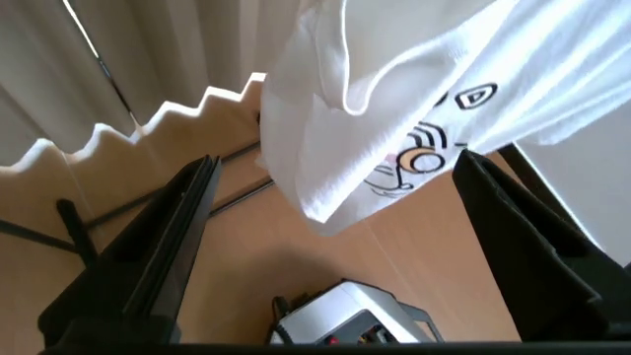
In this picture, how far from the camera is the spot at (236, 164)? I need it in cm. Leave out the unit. 125.2
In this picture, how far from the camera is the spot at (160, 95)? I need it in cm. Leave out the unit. 111.3
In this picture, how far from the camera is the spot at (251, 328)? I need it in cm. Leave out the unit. 103.6
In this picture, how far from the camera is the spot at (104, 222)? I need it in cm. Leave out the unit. 107.9
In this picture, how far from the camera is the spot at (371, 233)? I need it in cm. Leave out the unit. 125.9
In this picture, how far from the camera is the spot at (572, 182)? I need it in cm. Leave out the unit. 133.8
